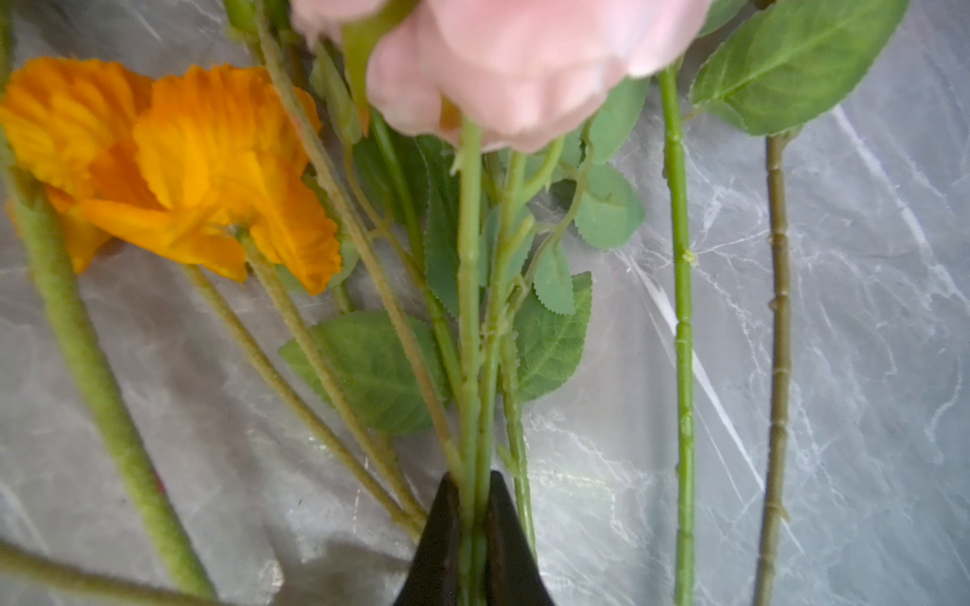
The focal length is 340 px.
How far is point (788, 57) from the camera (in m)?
0.098
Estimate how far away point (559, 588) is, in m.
0.124
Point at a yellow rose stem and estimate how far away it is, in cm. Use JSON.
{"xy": [392, 478], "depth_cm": 11.3}
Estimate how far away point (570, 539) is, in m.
0.125
